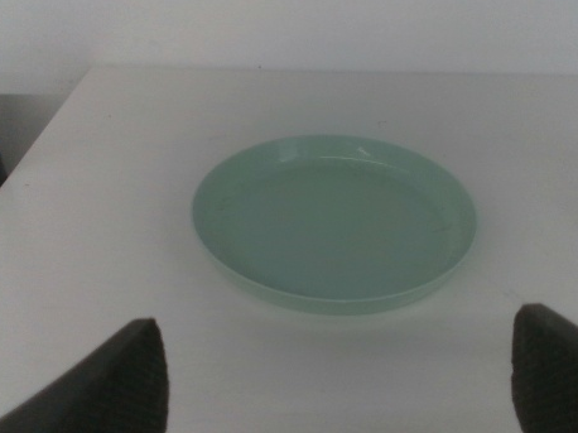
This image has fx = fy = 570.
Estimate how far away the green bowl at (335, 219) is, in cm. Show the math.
True size ≈ 17.7 cm
Opposite edges: (192, 210), (472, 238)
Size in the image = √((472 − 192)² + (238 − 210)²) = 281 px
Depth = focal length × true size ÷ size in the image = 570 × 17.7 ÷ 281 = 35.9 cm
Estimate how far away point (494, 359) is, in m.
0.290
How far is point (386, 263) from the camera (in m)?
0.346
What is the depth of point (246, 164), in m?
0.418
